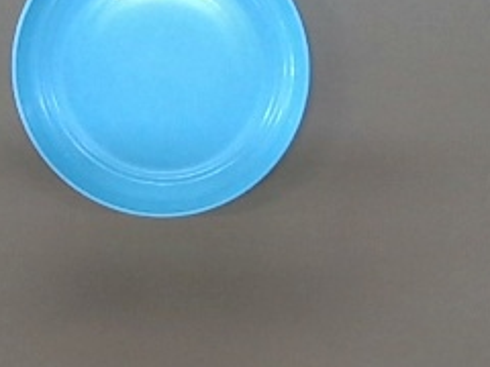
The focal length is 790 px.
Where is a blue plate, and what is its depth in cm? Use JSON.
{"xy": [162, 56], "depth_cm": 54.1}
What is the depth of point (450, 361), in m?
0.603
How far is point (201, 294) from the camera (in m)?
0.591
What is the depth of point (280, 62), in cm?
53.6
